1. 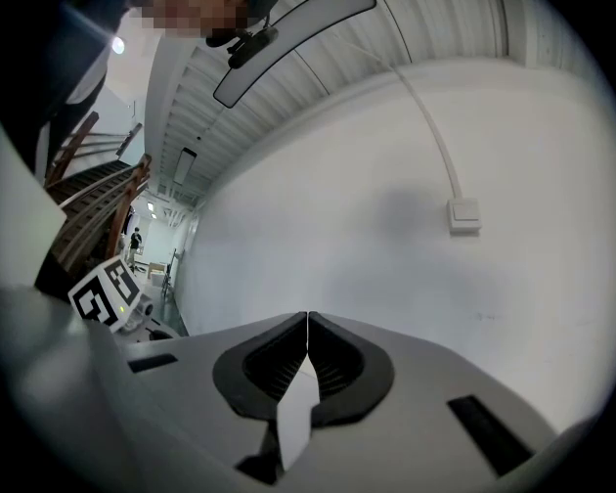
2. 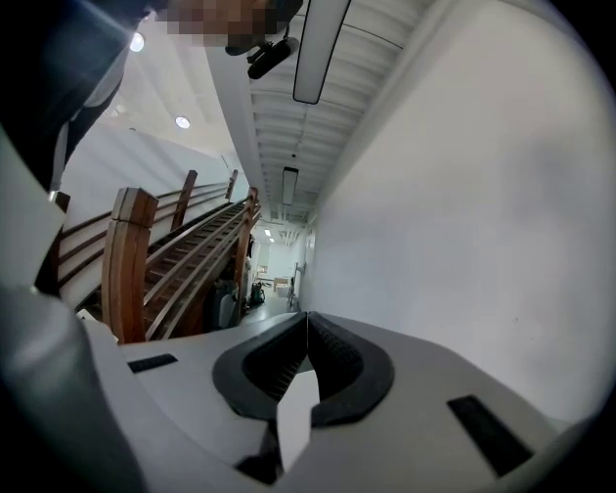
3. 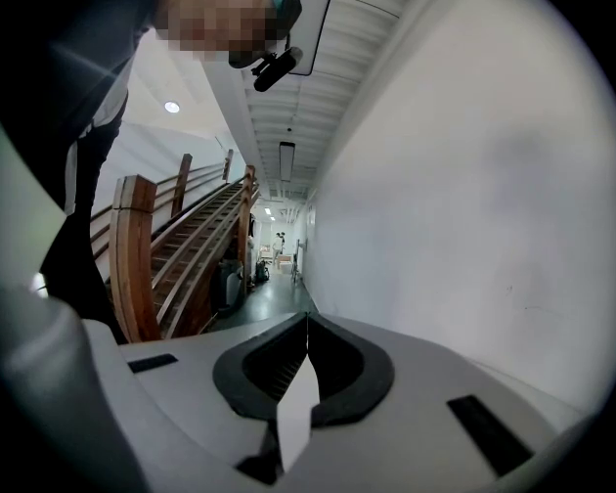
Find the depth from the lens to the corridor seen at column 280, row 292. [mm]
2926 mm.
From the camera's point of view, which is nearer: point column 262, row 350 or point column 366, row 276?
Closer: point column 262, row 350
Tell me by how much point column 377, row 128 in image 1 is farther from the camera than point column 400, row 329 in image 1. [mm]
193 mm more distance.
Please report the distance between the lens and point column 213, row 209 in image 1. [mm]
It's 1793 mm away.
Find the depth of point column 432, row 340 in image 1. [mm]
It's roughly 275 mm from the lens.
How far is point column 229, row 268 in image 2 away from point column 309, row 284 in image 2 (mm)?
1455 mm
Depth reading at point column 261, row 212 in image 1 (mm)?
Looks like 919 mm.
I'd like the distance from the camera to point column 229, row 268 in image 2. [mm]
Roughly 2353 mm from the viewpoint.
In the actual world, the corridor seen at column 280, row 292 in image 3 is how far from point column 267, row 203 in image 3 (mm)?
I get 2310 mm.
